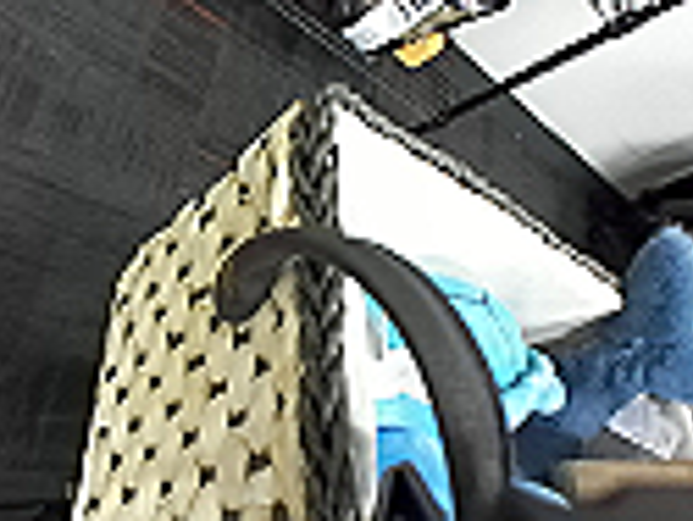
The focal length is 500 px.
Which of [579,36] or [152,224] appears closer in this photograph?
[152,224]

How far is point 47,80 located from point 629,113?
5.133ft

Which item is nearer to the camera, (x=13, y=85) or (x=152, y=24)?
(x=13, y=85)

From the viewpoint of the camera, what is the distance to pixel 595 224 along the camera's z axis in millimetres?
1999

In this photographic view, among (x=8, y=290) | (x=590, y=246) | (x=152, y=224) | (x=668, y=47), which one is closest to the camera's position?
(x=8, y=290)

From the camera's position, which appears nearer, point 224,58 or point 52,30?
point 52,30

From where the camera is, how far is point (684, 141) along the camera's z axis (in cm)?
162.6

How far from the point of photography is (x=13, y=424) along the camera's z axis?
26.20 inches

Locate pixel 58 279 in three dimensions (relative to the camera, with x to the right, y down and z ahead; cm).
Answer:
(-43.3, 2.9, 73.6)

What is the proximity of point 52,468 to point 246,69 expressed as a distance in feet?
2.654

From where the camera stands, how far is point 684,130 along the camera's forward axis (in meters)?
1.588

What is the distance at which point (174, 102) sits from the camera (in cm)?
92.1

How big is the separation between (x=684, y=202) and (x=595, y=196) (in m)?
0.473

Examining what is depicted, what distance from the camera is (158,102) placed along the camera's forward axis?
899 mm

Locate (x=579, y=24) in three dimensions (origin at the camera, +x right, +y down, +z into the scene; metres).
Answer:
(0.605, -0.613, 1.316)

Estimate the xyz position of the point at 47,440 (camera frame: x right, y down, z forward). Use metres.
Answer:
(-0.425, 0.256, 0.687)

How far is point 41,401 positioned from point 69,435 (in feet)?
0.206

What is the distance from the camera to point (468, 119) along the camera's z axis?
1564 millimetres

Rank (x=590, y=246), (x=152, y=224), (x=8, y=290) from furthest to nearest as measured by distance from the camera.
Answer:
(x=590, y=246) > (x=152, y=224) > (x=8, y=290)

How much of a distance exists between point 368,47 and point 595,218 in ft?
4.925

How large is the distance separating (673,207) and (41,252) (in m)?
1.696

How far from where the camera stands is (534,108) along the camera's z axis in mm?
1600

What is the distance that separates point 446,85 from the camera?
4.711ft
